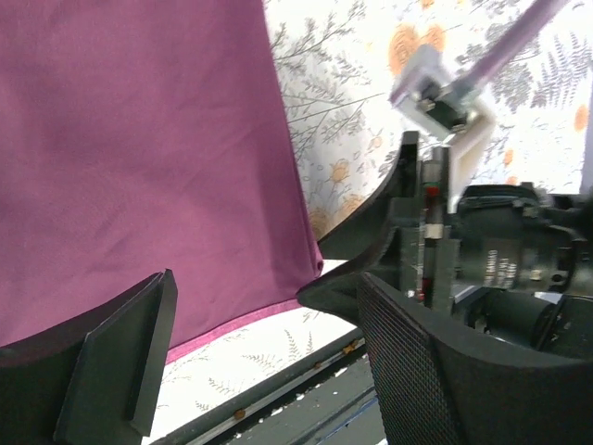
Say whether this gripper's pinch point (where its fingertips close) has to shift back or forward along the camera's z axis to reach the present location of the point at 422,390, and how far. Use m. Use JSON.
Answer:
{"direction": "back", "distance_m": 0.061}

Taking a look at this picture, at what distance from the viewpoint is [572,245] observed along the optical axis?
21.0 centimetres

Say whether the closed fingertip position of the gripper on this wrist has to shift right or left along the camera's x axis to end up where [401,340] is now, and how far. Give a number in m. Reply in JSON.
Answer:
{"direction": "right", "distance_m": 0.038}

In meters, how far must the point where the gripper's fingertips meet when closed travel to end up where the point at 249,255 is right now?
0.15

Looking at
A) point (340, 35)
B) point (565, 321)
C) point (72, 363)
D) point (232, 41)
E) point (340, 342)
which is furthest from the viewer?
point (565, 321)

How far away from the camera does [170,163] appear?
0.25 m

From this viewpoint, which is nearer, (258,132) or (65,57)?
(65,57)

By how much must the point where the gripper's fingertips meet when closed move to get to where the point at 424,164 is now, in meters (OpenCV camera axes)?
(0.085, -0.053, 0.082)

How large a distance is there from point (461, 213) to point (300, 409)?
0.776 feet

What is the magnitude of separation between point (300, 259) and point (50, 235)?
0.18 m

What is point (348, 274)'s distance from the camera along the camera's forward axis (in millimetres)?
245

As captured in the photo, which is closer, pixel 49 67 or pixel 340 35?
pixel 49 67

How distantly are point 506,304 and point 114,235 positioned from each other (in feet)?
1.44

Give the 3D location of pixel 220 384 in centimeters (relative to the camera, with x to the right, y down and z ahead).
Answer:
(-5.9, 12.5, 30.3)

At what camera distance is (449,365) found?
7.4 cm

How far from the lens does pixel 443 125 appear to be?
19.3 cm

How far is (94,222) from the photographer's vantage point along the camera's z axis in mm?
226

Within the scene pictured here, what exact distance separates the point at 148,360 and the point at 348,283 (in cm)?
15.7

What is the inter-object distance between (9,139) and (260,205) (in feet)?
0.52

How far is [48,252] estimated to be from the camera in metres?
0.21

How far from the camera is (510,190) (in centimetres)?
23.5

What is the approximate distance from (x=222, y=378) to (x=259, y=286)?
0.08 meters

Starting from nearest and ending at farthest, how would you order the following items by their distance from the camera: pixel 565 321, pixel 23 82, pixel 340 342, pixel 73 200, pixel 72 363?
pixel 72 363 → pixel 23 82 → pixel 73 200 → pixel 340 342 → pixel 565 321

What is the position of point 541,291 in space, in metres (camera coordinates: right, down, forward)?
(0.134, 0.038, 0.226)

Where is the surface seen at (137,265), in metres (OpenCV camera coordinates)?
(-0.101, 0.027, 0.247)

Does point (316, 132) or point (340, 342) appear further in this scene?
point (340, 342)

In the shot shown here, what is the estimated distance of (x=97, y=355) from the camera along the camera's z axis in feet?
0.27
